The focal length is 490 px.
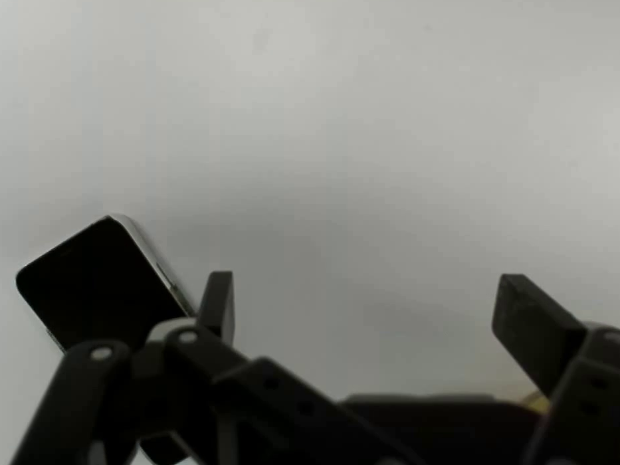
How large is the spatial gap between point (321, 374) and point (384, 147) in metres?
0.14

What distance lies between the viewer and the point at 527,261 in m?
0.30

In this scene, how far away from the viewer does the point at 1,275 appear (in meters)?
0.27

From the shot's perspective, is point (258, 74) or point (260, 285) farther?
point (260, 285)

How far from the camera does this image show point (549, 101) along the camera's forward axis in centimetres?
27.6

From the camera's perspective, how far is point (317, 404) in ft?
0.28

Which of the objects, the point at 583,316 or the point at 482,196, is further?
the point at 583,316

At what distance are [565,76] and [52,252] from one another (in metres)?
0.30

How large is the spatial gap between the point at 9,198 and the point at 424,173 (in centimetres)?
23.1

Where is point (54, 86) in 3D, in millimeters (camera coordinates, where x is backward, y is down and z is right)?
(-248, -77, -135)

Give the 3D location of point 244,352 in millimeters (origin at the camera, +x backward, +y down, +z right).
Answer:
(-292, 72, -40)

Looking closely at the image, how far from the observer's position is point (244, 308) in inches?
11.25

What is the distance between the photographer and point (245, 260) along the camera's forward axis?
28.0 cm

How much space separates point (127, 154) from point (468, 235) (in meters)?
0.20

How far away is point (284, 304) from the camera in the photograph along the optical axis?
288 mm

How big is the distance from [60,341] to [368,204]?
0.634ft

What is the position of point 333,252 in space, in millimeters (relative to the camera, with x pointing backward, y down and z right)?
(-284, 11, 13)

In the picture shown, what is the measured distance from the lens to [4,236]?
0.26 m

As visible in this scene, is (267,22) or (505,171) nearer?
(267,22)

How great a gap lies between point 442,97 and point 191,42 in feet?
0.45

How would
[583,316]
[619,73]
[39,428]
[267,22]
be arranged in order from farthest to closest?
[583,316] > [619,73] > [267,22] > [39,428]

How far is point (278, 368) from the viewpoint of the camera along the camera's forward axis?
97 millimetres

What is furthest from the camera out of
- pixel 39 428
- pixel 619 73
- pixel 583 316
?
pixel 583 316
